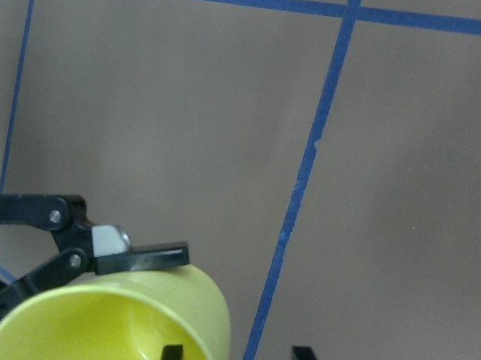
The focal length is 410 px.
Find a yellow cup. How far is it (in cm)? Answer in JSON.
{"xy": [122, 316], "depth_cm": 18.5}
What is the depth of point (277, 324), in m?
0.349
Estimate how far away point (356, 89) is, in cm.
31.1
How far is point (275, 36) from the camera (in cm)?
34.5
